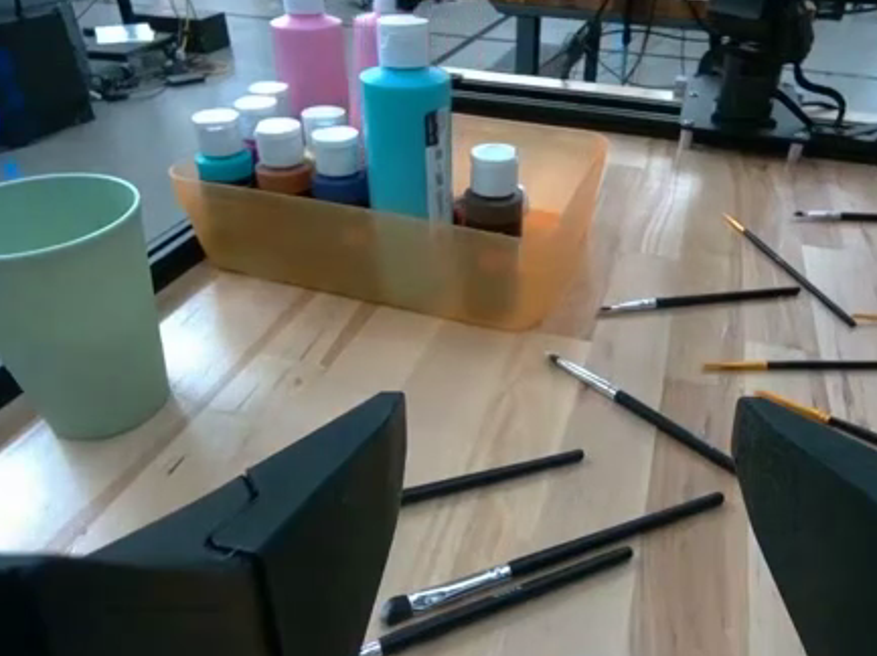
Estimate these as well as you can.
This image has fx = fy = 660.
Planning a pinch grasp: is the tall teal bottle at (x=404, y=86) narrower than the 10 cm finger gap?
yep

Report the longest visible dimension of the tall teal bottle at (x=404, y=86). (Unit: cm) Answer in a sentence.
I'd say 10.3 cm.

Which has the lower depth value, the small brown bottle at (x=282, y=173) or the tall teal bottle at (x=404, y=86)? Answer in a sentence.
That would be the tall teal bottle.

